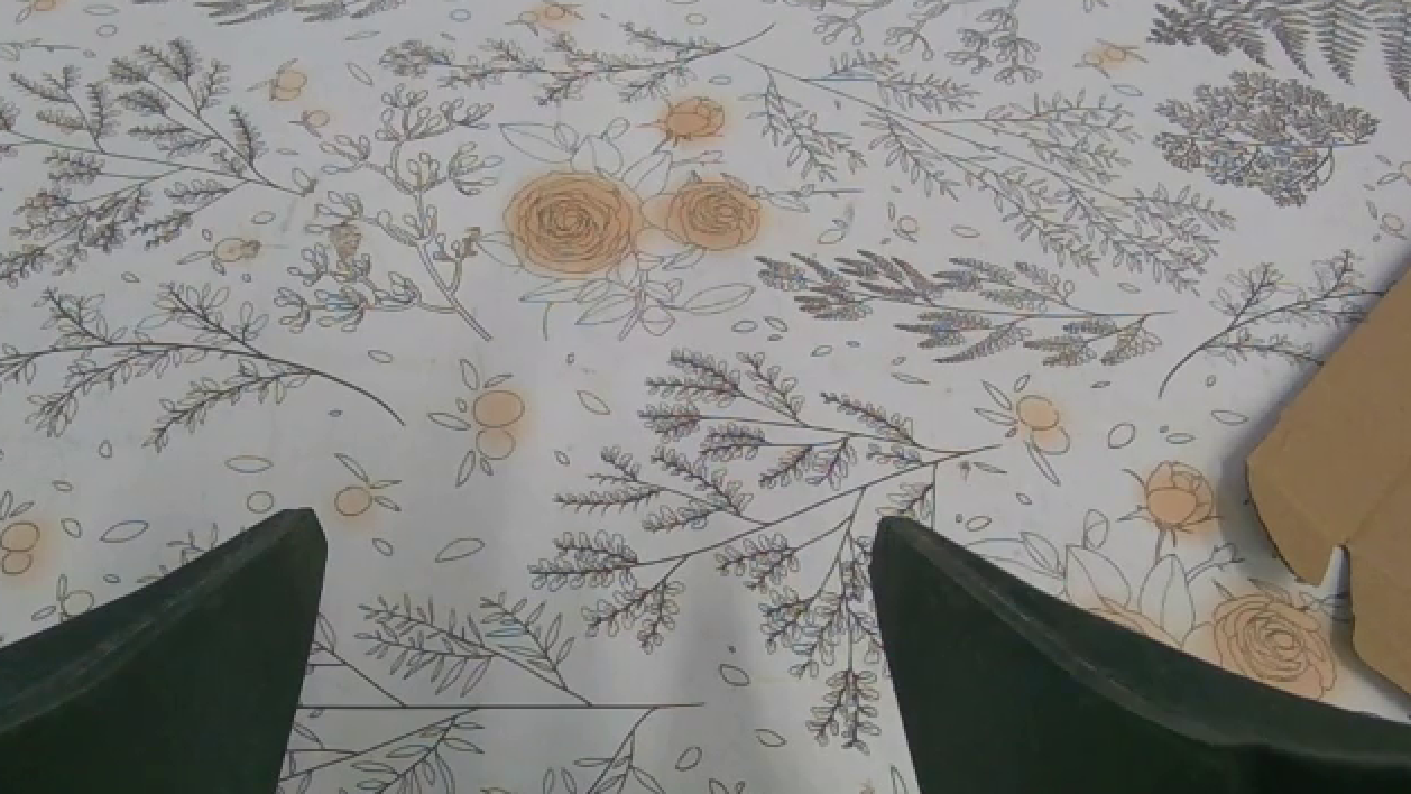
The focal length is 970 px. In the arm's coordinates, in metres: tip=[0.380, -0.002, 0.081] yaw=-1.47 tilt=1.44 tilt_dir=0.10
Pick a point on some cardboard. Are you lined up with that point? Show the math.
Cardboard: at (1407, 460)
Spot straight below the gripper: (600, 680)
Offset right in the picture ≈ 0.203 m
Offset up in the picture ≈ 0.056 m
Picture right, in the arm's axes = (cos(yaw), sin(yaw)) = (cos(-1.47), sin(-1.47)) = (0.101, -0.995)
Picture up, in the arm's axes = (-sin(yaw), cos(yaw)) = (0.995, 0.101)
Move = offset right · picture right + offset up · picture up = 0.203 · (0.101, -0.995) + 0.056 · (0.995, 0.101) = (0.076, -0.196) m
Target = tip + move = (0.380, -0.002) + (0.076, -0.196) = (0.456, -0.198) m
Distance to move = √(0.076² + (-0.196)²) = 0.210 m
Lined up (within 0.02 m)? 0.210 ≥ 0.02, so no
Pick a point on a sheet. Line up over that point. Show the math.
Sheet: at (615, 225)
Spot straight below the gripper: (600, 680)
Offset right in the picture ≈ 0.003 m
Offset up in the picture ≈ 0.131 m
Picture right, in the arm's axes = (cos(yaw), sin(yaw)) = (cos(-1.47), sin(-1.47)) = (0.101, -0.995)
Picture up, in the arm's axes = (-sin(yaw), cos(yaw)) = (0.995, 0.101)
Move = offset right · picture right + offset up · picture up = 0.003 · (0.101, -0.995) + 0.131 · (0.995, 0.101) = (0.131, 0.010) m
Target = tip + move = (0.380, -0.002) + (0.131, 0.010) = (0.511, 0.008) m
Distance to move = √(0.131² + 0.010²) = 0.131 m
Already lined up (within 0.02 m)? 0.131 ≥ 0.02, so no
